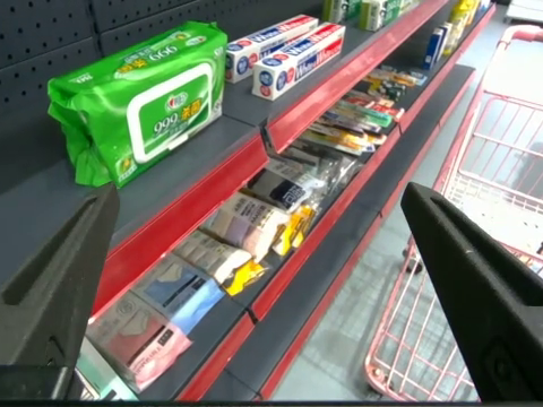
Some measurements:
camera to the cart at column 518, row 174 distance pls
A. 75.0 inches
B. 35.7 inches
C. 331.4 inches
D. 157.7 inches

A

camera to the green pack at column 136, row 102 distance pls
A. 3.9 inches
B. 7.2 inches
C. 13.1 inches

C

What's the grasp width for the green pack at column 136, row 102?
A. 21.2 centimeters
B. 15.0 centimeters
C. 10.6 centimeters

C

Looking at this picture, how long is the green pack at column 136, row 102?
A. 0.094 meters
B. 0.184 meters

B

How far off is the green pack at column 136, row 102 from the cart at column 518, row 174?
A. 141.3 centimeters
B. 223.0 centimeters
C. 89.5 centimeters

B

